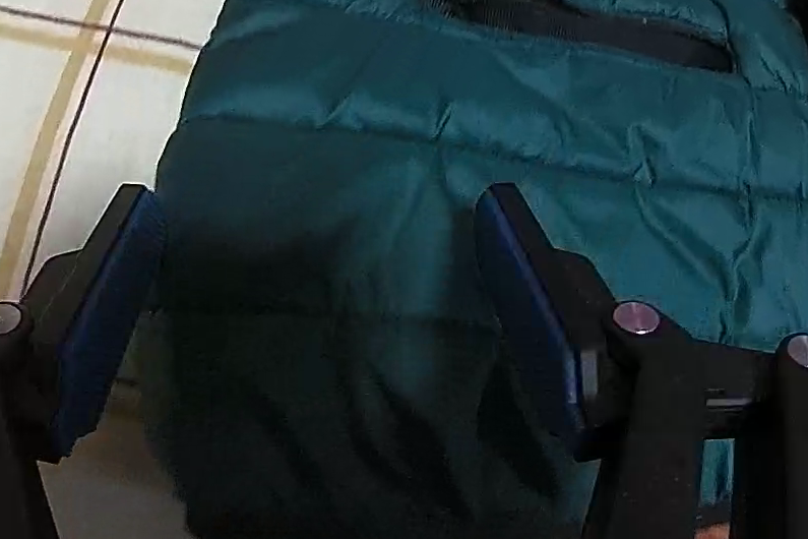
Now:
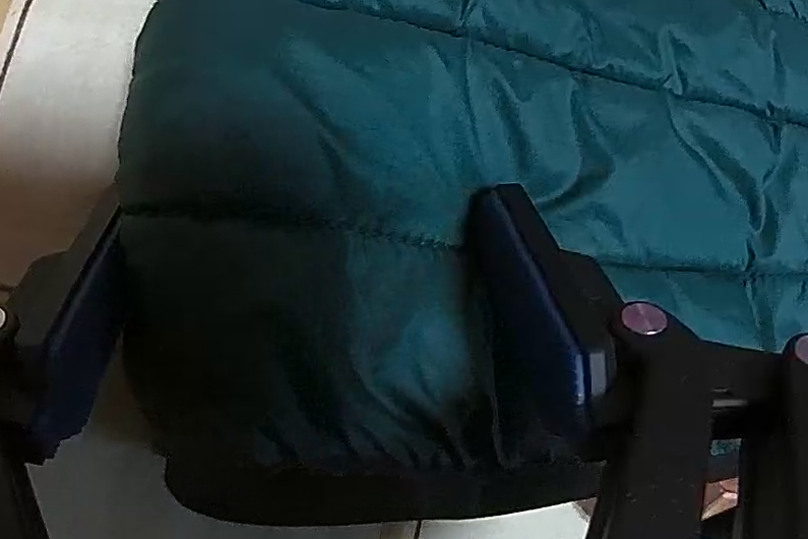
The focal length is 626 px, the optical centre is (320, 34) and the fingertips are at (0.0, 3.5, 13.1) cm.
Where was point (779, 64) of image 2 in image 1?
[754, 145]
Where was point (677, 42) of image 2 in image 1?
[646, 136]
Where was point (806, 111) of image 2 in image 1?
[784, 185]
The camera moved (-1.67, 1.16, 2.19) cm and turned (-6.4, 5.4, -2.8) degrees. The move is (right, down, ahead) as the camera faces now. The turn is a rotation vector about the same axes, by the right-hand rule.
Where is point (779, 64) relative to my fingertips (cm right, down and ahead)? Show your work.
Same point in image 1: (754, 145)
Lens distortion: too large to triangulate
Depth by eye ≈ 14.1 cm
Right of the camera ≈ 12.9 cm
Down from the camera ≈ 0.8 cm
Offset = (right, down, depth) − fingertips = (12.9, 0.8, 14.1) − (0.0, 3.5, 13.1) = (12.9, -2.7, 1.0) cm
Between the fingers? no
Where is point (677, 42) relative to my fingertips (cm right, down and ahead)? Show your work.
Same point in image 1: (646, 136)
Lens distortion: noticeable, but triangulation still works here
Without the rotation = (646, 136) rotated by (6.4, -5.4, 2.8) degrees = (567, 76)
Parallax in x = 567 − 677 = -110 px
Pixels from centre = 567 − 320 = 247 px
Depth = (focal length × move right − pixels from centre × move ahead) / parallax = (626 × (-1.67) − 247 × 2.19) / (-110) = (-1045.42 − 540.93) / (-110) = -1586.35 / (-110) = 14.4 cm
Right of the camera ≈ 9.2 cm
Down from the camera ≈ 0.2 cm
Offset = (right, down, depth) − fingertips = (9.2, 0.2, 14.4) − (0.0, 3.5, 13.1) = (9.2, -3.3, 1.3) cm
Between the fingers? no
